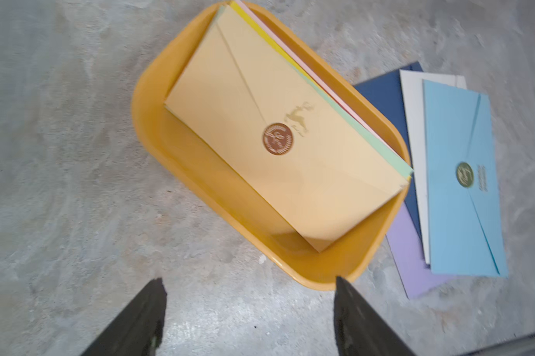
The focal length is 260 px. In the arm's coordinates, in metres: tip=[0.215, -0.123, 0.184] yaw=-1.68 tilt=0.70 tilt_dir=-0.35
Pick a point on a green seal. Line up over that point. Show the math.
Green seal: pixel (464, 172)
Spot straight below the gripper: (217, 229)
Offset right in the picture ~ 0.312 m
Offset up in the picture ~ 0.059 m
Picture right, in the arm's axes = (cos(yaw), sin(yaw)) = (cos(-1.68), sin(-1.68)) = (-0.109, -0.994)
Picture up, in the arm's axes = (-sin(yaw), cos(yaw)) = (0.994, -0.109)
Move = offset right * picture right + offset up * picture up = 0.312 * (-0.109, -0.994) + 0.059 * (0.994, -0.109) = (0.025, -0.317) m
Goal = tip + move = (0.215, -0.123) + (0.025, -0.317) = (0.240, -0.440) m
Length of the move = sqrt(0.025**2 + (-0.317)**2) = 0.318 m
Lined up before the move (within 0.02 m)? 0.318 >= 0.02, so no
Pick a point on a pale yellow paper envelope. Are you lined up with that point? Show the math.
Pale yellow paper envelope: pixel (238, 90)
Spot straight below the gripper: (217, 229)
Offset right in the picture ~ 0.013 m
Offset up in the picture ~ 0.122 m
Picture right, in the arm's axes = (cos(yaw), sin(yaw)) = (cos(-1.68), sin(-1.68)) = (-0.109, -0.994)
Picture up, in the arm's axes = (-sin(yaw), cos(yaw)) = (0.994, -0.109)
Move = offset right * picture right + offset up * picture up = 0.013 * (-0.109, -0.994) + 0.122 * (0.994, -0.109) = (0.120, -0.026) m
Goal = tip + move = (0.215, -0.123) + (0.120, -0.026) = (0.335, -0.149) m
Length of the move = sqrt(0.120**2 + (-0.026)**2) = 0.123 m
Lined up (within 0.02 m)? 0.123 >= 0.02, so no
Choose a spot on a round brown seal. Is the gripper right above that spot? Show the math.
Round brown seal: pixel (277, 133)
Spot straight below the gripper: (217, 229)
Offset right in the picture ~ 0.051 m
Offset up in the picture ~ 0.085 m
Picture right, in the arm's axes = (cos(yaw), sin(yaw)) = (cos(-1.68), sin(-1.68)) = (-0.109, -0.994)
Picture up, in the arm's axes = (-sin(yaw), cos(yaw)) = (0.994, -0.109)
Move = offset right * picture right + offset up * picture up = 0.051 * (-0.109, -0.994) + 0.085 * (0.994, -0.109) = (0.079, -0.060) m
Goal = tip + move = (0.215, -0.123) + (0.079, -0.060) = (0.294, -0.183) m
Length of the move = sqrt(0.079**2 + (-0.060)**2) = 0.099 m
Lined up (within 0.02 m)? 0.099 >= 0.02, so no
